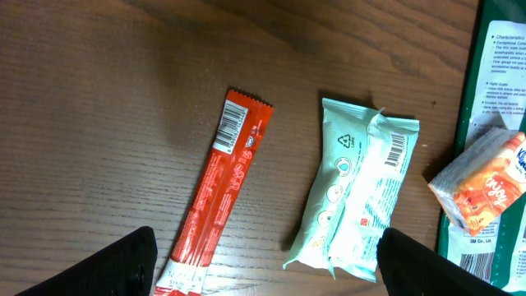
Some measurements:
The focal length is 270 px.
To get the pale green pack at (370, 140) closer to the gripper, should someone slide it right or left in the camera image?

left

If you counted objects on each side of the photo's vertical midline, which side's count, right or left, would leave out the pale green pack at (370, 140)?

left

